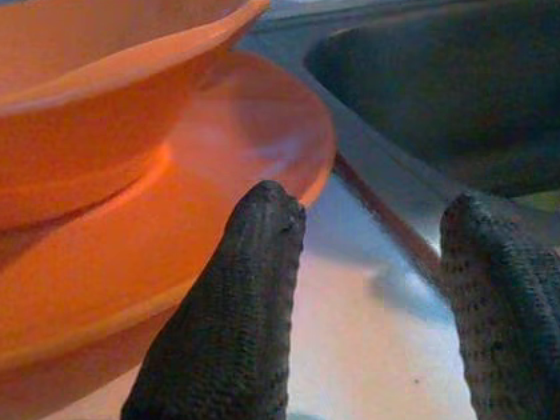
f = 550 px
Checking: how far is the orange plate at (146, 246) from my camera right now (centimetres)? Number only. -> 17.8
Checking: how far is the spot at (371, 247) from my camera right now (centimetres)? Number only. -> 17.1
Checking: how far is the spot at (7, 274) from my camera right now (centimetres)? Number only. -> 17.2
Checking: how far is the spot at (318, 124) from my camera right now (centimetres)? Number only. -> 21.4
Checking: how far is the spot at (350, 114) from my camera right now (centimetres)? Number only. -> 24.5
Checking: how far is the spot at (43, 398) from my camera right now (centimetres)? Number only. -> 13.7
